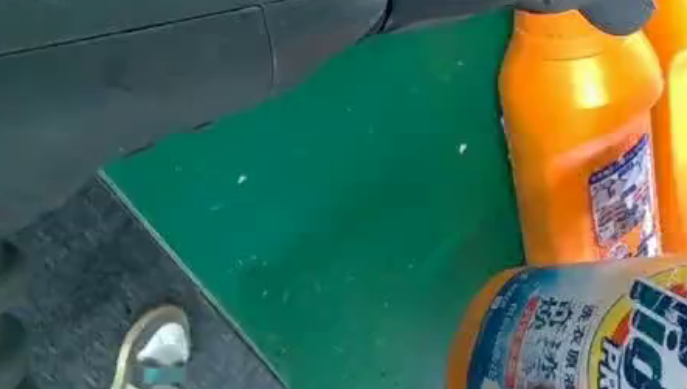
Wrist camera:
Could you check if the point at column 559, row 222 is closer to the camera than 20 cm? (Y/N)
N.

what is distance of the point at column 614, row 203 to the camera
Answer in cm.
The camera is 30.4 cm from the point at column 614, row 203.

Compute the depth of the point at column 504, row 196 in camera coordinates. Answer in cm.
Somewhere near 34.6 cm.

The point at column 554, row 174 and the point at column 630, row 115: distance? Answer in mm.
Looks like 43 mm.

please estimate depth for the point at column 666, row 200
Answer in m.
Around 0.374 m.

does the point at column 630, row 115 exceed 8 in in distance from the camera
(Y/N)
Y.

